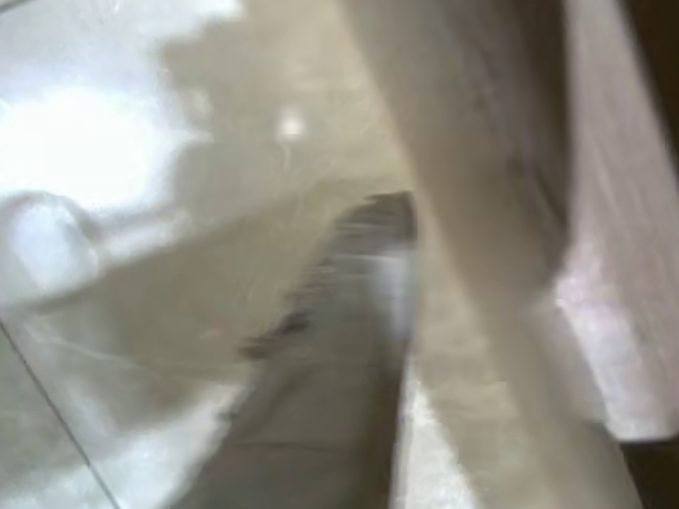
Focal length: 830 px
The spot at pixel (94, 195) sits 21 in from the camera.
The spot at pixel (278, 293) sits 22 in from the camera.
In this image, the depth of the spot at pixel (254, 80) is roughly 20 in.
The spot at pixel (357, 43) lies at roughly 20 in from the camera.
